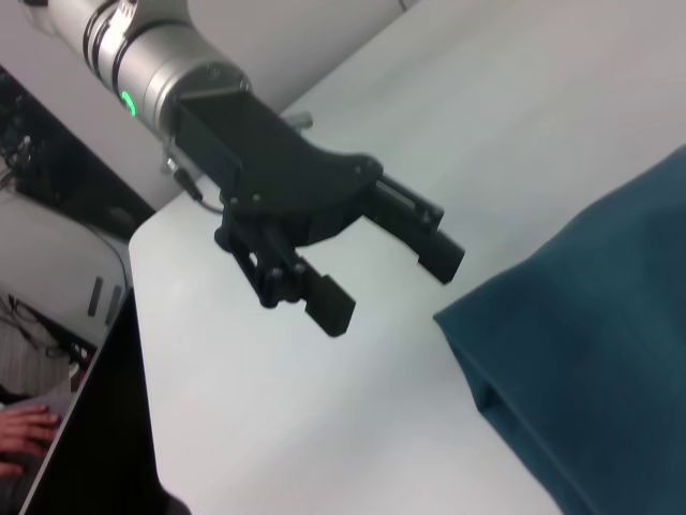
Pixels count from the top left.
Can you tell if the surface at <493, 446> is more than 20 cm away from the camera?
yes
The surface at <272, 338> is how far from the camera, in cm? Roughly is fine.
about 52 cm
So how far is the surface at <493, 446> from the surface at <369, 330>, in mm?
about 136 mm
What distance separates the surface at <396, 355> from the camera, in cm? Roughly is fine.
about 44 cm
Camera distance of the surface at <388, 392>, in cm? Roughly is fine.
about 42 cm
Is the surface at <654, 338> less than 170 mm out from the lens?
no
